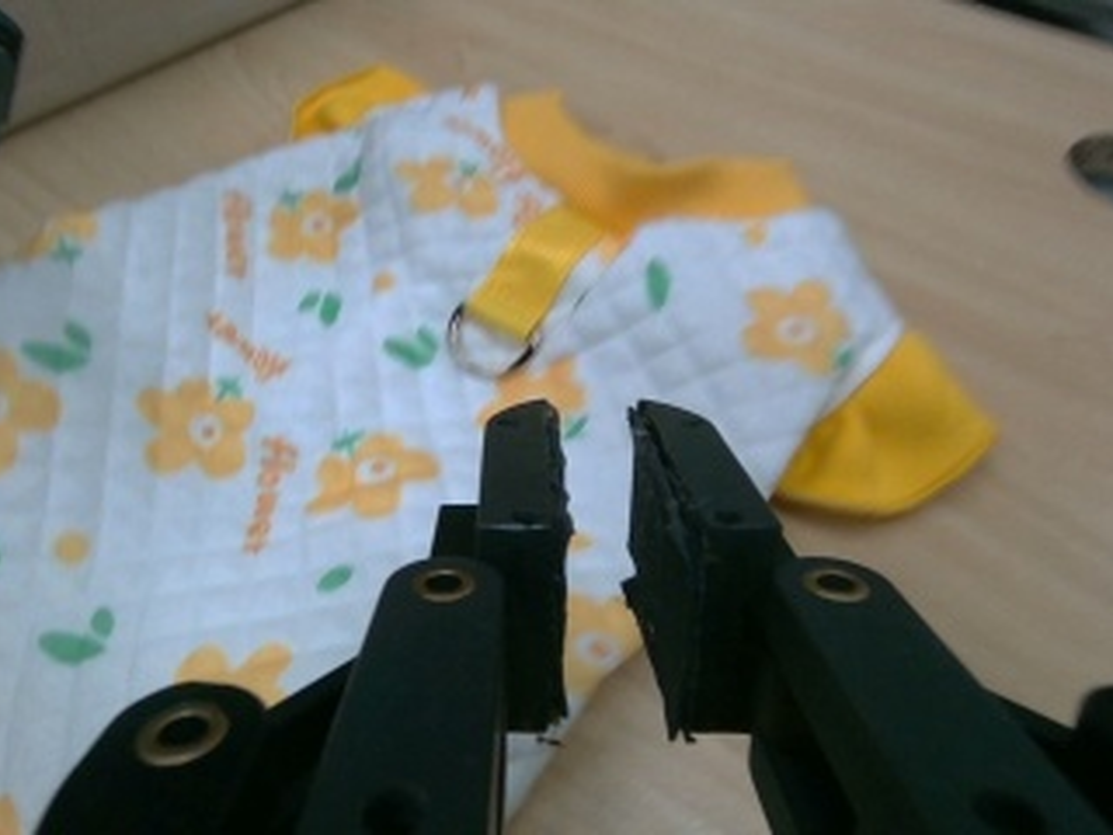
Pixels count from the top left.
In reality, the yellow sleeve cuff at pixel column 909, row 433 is 2.8 centimetres wide.
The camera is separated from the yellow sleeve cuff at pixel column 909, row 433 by 18.5 centimetres.
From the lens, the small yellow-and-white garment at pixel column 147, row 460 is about 18.0 centimetres away.
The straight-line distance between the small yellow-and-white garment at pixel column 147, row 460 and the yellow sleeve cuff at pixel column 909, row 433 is 18.5 centimetres.
